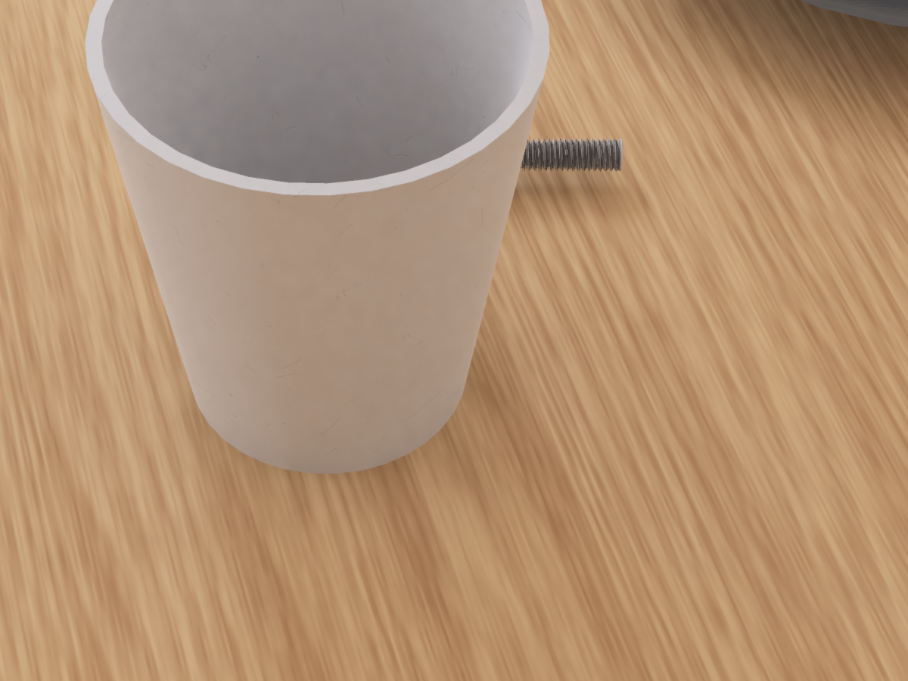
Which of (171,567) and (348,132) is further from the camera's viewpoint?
(348,132)

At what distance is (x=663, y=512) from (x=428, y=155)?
90 mm

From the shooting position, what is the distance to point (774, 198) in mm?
511

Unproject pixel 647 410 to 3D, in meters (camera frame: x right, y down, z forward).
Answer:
(0.042, 0.015, 0.467)

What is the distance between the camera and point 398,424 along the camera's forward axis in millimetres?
444

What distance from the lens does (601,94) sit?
53.4cm

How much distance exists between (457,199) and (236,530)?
9.4 centimetres

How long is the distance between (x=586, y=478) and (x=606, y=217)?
7.8 cm

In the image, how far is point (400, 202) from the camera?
0.38m

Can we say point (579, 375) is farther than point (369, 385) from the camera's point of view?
Yes

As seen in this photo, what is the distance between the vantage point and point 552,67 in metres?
0.54

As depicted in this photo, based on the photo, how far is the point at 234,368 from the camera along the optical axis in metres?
0.43

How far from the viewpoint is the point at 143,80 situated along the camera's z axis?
0.43 meters

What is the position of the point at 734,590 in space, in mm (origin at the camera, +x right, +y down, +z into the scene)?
(56, 50, 435)

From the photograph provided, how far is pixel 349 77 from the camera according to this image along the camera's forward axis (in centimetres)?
45.6

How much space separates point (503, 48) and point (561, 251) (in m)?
0.08

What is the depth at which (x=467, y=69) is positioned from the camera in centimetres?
43.9

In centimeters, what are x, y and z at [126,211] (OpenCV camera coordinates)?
(-7.6, -3.0, 50.4)

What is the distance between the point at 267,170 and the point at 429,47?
0.159 ft

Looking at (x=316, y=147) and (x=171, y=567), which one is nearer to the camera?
(x=171, y=567)

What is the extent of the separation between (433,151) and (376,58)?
0.02 metres
